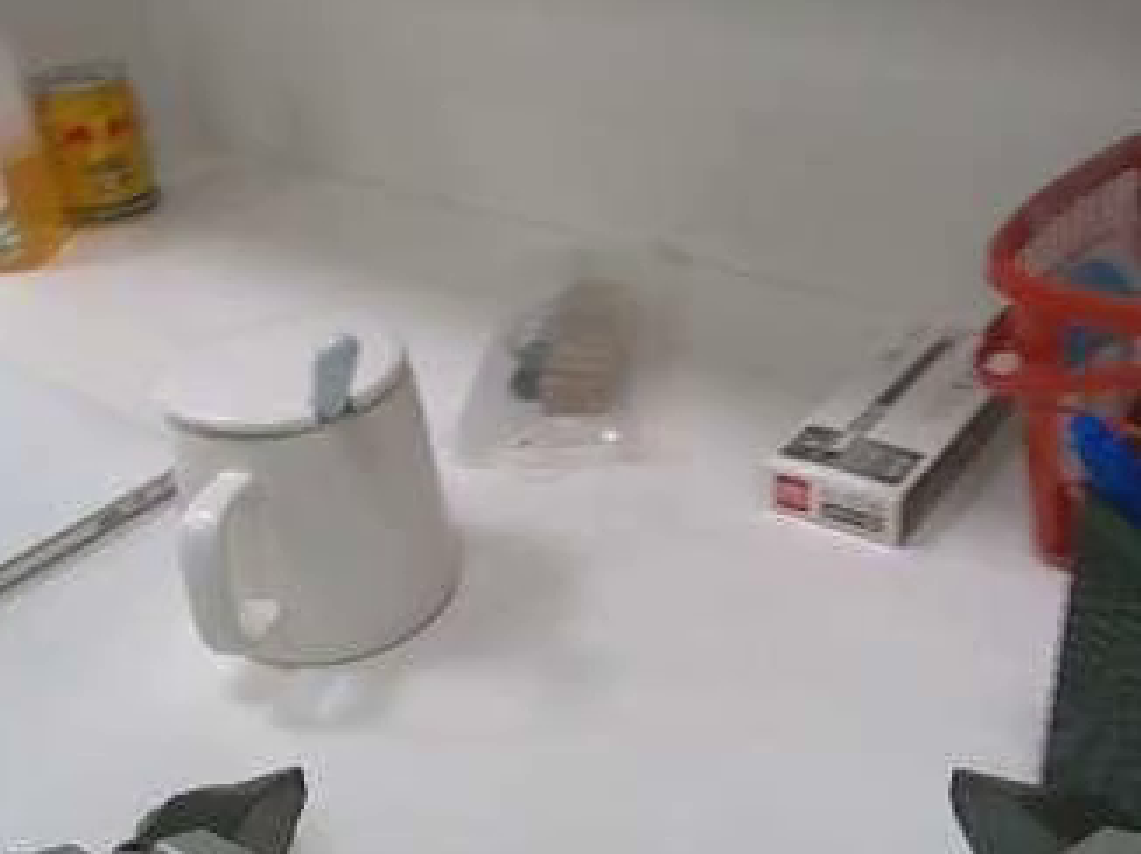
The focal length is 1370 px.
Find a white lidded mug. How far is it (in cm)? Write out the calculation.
Position in the image: (309, 526)
Edge pixels: (258, 333), (351, 659)
Size in pixels = sqrt((351 - 258)^2 + (659 - 333)^2) = 339 px
Real size ≈ 11.8 cm
Distance = focal length * real size / size in pixels = 1370 * 11.8 / 339 = 47.7 cm
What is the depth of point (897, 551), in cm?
50.2
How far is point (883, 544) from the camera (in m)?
0.506
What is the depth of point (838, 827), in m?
0.391
